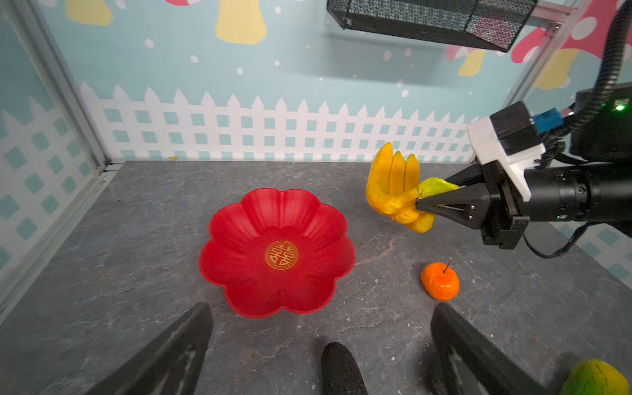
Does the red bowl @ (277, 254) appear on the left or right relative to the tool tip?
left
Identify whether the green-yellow fruit @ (582, 379) is left or right of the gripper in the image.
right
Sideways adjustment for the small orange @ (439, 278)? Measure in centimeters.
20.9 centimeters right
what's the forward distance to the red bowl @ (277, 254) from the fingertips along the gripper's pointing direction
Measure in centimeters.
25.6 centimeters
